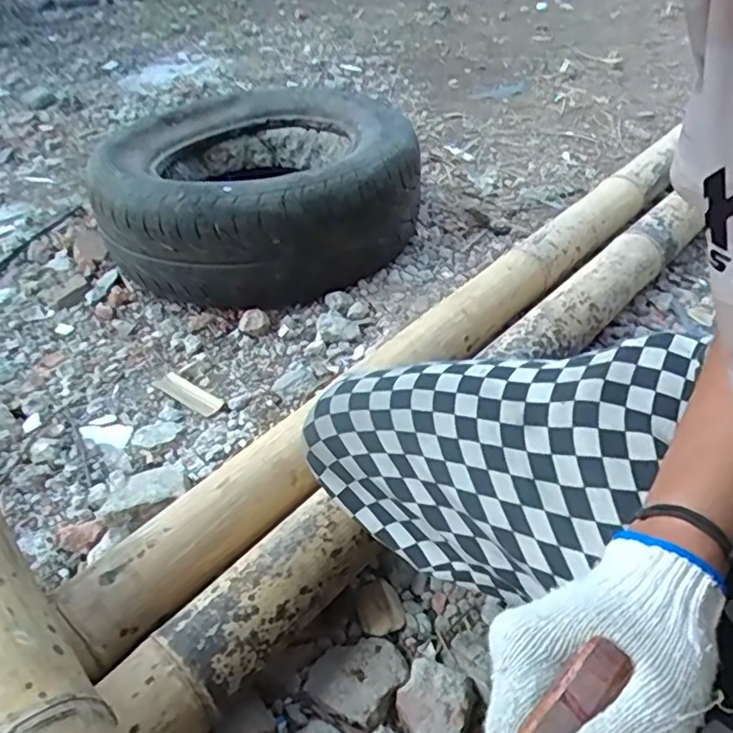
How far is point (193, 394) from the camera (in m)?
0.929
